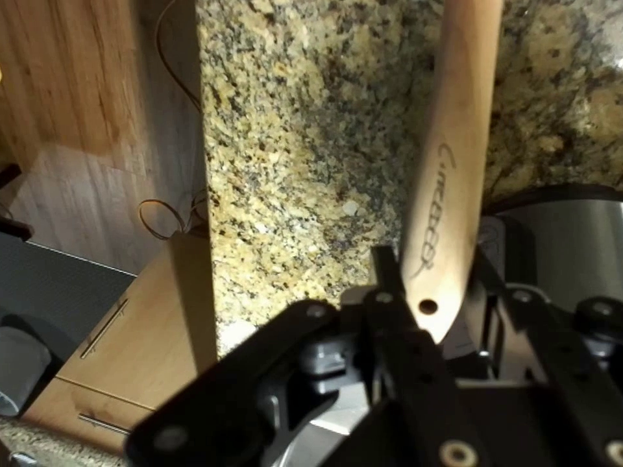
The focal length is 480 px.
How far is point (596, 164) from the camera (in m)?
0.318
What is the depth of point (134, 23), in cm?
130.7
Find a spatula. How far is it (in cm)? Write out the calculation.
Position in the image: (454, 168)
Opposite edges: (420, 162), (484, 174)
Span in the image = sqrt((484 - 420)^2 + (174 - 162)^2) = 65 px
Real span ≈ 2.1 cm
Distance from the camera = focal length * real span / span in the image = 480 * 2.1 / 65 = 15.5 cm
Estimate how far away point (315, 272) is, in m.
0.460
